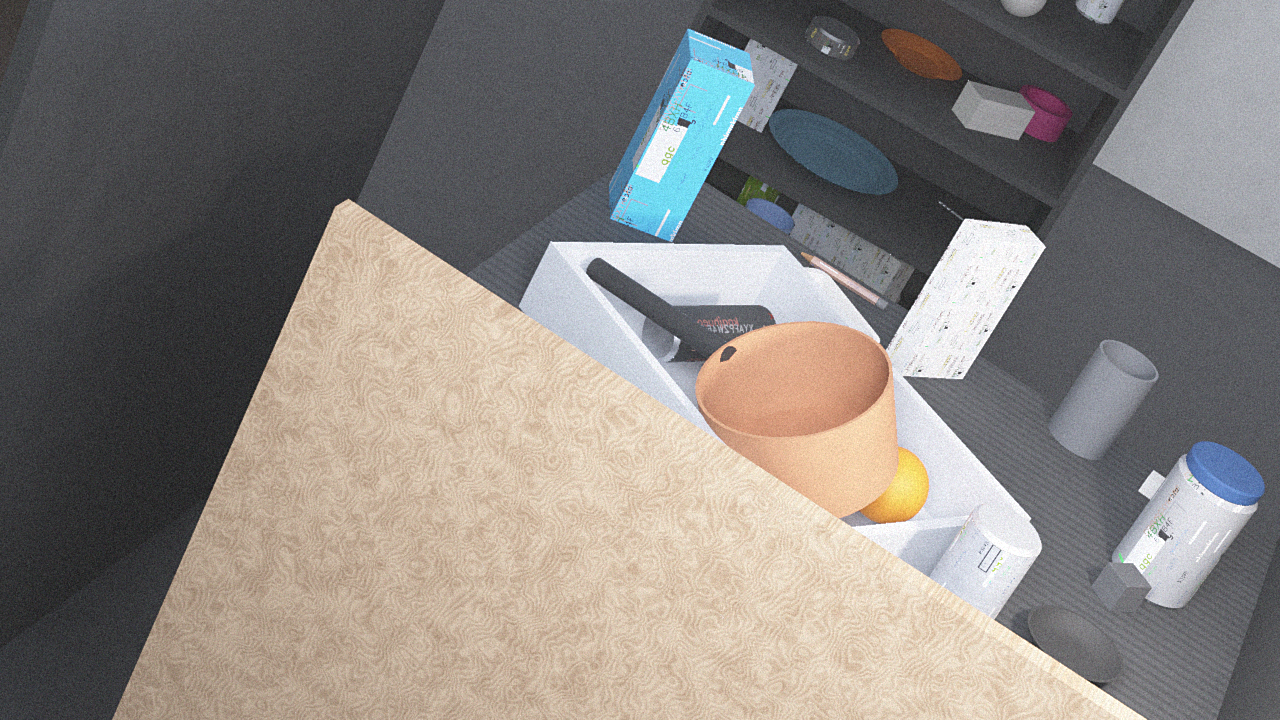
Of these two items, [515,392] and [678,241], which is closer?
[515,392]

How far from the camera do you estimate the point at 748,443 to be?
6.364 feet

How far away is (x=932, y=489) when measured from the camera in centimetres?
215.7

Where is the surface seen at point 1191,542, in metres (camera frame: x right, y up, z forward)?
(0.514, -0.170, 2.165)

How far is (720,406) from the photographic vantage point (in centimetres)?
206.1

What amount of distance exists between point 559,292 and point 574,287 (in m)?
0.02

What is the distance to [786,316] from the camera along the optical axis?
2.29 m

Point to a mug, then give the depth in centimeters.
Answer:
(1103,399), 235.7 centimeters

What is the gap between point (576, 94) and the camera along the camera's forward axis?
425.1 cm

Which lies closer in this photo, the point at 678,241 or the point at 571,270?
the point at 571,270

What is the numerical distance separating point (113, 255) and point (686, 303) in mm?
547

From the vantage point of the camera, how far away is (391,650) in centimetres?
186.1

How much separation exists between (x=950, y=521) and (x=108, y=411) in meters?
0.90

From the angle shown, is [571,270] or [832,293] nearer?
[571,270]

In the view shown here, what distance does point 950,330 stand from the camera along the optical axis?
92.49 inches

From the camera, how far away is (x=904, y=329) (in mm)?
2361

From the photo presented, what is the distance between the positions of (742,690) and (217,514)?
45.7cm

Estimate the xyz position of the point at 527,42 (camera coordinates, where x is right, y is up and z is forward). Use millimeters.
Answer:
(-210, 593, 4340)
